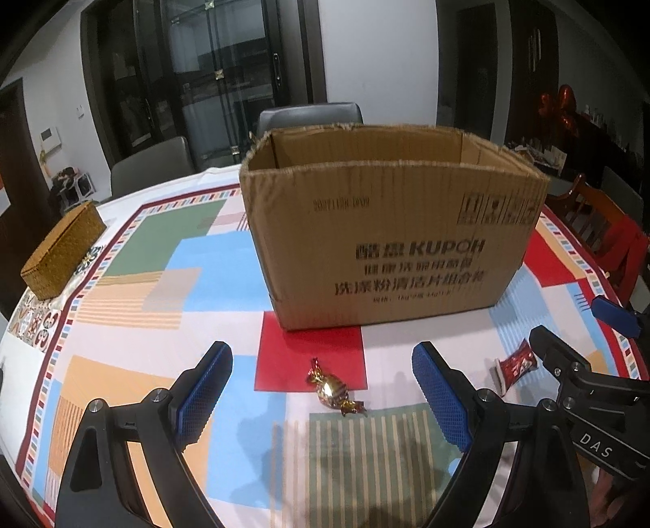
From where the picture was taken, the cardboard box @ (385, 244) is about 162 millimetres away.
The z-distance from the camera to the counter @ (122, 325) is 251 millimetres.
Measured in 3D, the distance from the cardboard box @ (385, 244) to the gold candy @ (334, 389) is 114 millimetres.
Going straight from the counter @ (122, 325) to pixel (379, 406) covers 324 millimetres.
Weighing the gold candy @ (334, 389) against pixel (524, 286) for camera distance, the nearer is the gold candy @ (334, 389).
